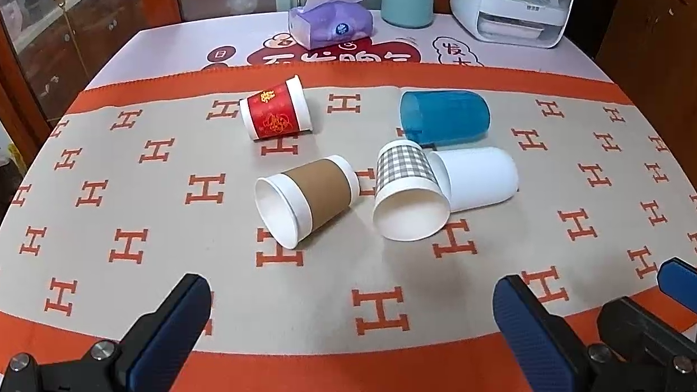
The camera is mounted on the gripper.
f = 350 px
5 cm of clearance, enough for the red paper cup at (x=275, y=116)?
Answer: No
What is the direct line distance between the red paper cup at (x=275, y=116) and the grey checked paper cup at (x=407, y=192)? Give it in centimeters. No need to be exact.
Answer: 19 cm
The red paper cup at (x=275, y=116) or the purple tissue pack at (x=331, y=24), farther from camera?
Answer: The purple tissue pack
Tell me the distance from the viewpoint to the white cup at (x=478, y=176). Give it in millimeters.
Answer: 330 mm
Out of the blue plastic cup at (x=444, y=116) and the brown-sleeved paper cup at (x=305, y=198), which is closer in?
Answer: The brown-sleeved paper cup
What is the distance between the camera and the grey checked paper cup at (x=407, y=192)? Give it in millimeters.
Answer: 298 mm
